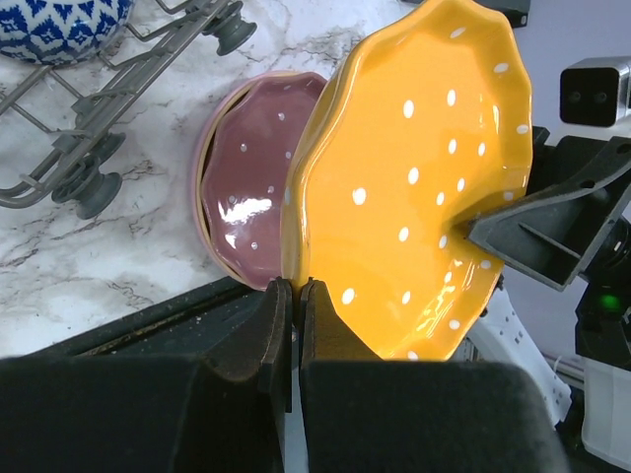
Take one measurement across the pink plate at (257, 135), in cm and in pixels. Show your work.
Physical size ≈ 15.8 cm
Edge pixels: (231, 268), (277, 76)
Apparent size = √((277 - 231)² + (268 - 76)²) = 197 px
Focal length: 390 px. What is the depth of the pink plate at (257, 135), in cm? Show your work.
Depth = focal length × physical size / apparent size = 390 × 15.8 / 197 = 31.3 cm
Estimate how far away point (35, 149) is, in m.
0.242
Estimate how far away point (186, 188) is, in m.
0.320
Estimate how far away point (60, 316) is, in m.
0.275
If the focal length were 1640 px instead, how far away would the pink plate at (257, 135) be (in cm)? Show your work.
Depth = focal length × physical size / apparent size = 1640 × 15.8 / 197 = 131.5 cm
